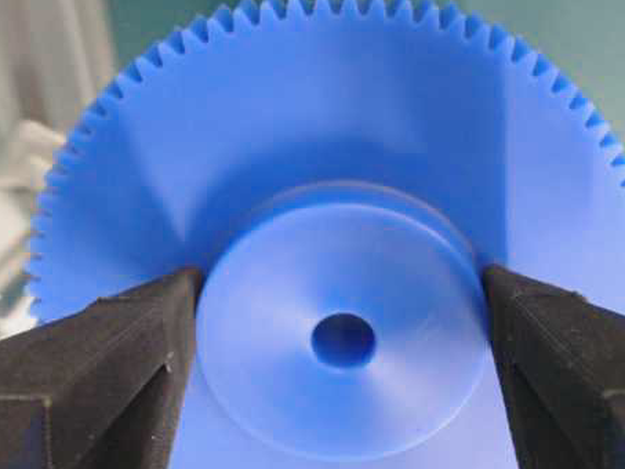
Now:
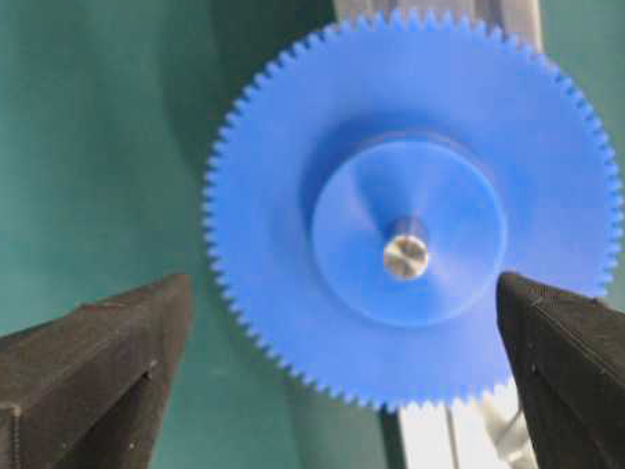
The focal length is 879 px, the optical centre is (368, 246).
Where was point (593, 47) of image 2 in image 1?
out of view
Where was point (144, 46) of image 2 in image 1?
out of view
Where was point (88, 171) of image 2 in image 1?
out of view
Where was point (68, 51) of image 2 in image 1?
out of view
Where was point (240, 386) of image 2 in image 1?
out of view
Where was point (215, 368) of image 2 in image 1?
out of view
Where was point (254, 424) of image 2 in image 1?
out of view
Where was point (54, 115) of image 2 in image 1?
out of view
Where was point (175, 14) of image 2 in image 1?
out of view
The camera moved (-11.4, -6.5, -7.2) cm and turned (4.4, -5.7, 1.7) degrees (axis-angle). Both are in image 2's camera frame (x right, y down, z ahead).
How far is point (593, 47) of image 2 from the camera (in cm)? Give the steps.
Same point in image 1: out of view, so can't triangulate
Depth ≈ 30.6 cm
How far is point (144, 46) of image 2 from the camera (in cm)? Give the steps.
Same point in image 1: out of view, so can't triangulate
Depth ≈ 32.1 cm
